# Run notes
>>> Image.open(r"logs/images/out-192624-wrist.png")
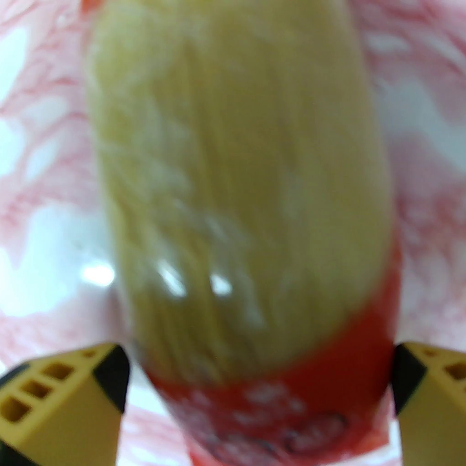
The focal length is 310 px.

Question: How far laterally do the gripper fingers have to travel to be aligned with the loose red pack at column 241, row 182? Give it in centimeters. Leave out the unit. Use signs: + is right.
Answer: -0.6

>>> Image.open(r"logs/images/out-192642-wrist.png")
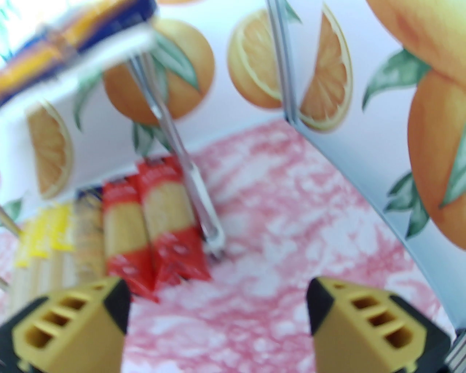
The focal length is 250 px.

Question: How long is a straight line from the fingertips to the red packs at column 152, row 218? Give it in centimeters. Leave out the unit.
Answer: 27.8

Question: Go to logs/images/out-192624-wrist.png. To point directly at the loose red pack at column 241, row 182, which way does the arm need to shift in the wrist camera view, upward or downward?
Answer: up

